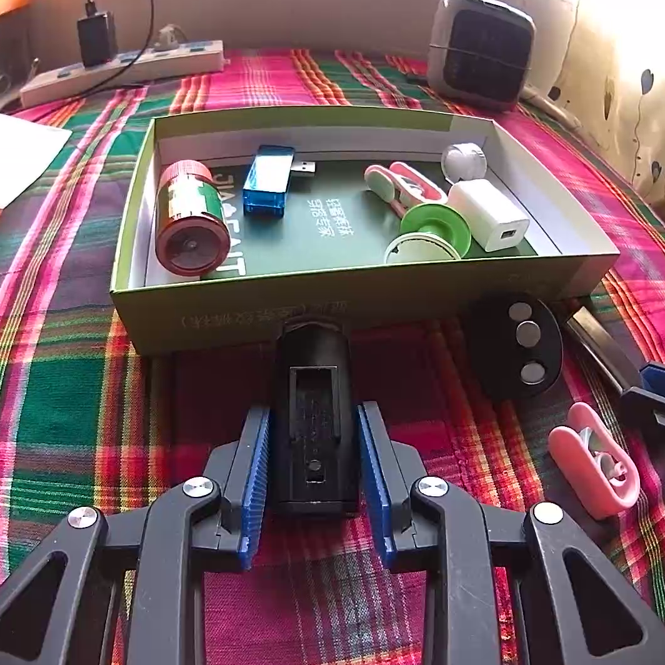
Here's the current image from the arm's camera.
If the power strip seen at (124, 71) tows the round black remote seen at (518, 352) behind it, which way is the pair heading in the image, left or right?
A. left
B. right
A
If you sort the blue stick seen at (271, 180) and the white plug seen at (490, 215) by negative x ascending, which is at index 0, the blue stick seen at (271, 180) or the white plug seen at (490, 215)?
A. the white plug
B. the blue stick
A
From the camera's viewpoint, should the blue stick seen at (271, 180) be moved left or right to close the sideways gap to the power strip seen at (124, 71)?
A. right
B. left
B
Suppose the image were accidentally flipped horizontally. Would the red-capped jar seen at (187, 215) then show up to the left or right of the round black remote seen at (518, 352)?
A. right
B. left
A
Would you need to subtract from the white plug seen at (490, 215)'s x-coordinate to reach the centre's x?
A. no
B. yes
B
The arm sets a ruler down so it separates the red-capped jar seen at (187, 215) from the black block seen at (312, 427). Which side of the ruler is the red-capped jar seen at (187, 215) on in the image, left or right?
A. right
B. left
B
